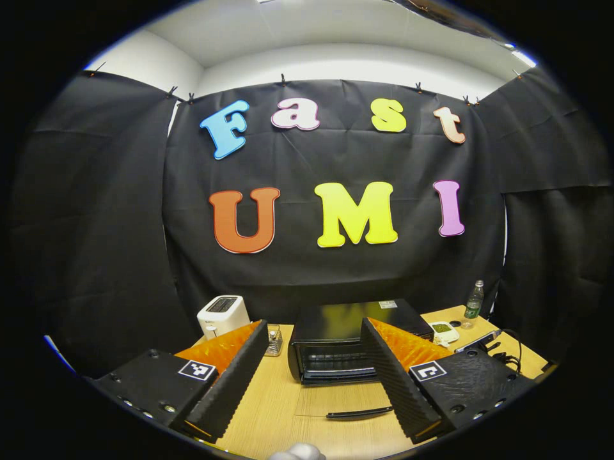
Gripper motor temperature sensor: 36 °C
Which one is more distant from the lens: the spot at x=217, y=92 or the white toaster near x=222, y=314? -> It would be the spot at x=217, y=92.
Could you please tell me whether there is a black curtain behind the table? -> Yes, a black curtain hangs behind the table.
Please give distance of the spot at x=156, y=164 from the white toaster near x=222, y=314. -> Around 756 millimetres, point to point.
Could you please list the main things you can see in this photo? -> I can see colourful letters, dark fabric, a wooden table, a white toaster, a black oven-like appliance, a bottle, a black-handled utensil and two gripper fingers.
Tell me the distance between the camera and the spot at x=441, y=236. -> 760 millimetres or so.
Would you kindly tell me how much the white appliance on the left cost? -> Sorry, I can't tell its price from the photo.
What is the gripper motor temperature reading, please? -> It is 36 °C.
